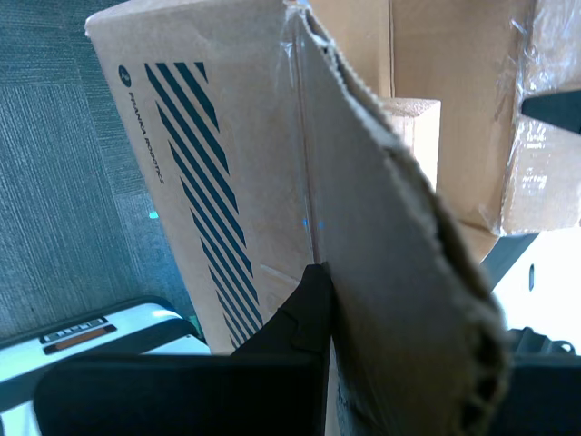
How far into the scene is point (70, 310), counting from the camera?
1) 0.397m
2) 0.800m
2) 0.800m
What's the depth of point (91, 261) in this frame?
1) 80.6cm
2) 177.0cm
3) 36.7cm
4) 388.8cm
1) 80.6cm
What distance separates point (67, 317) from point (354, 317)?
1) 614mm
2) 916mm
2) 916mm
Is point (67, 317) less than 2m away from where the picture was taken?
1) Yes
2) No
1) Yes
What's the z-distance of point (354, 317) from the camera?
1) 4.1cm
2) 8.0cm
2) 8.0cm
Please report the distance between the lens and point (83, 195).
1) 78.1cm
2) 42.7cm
1) 78.1cm
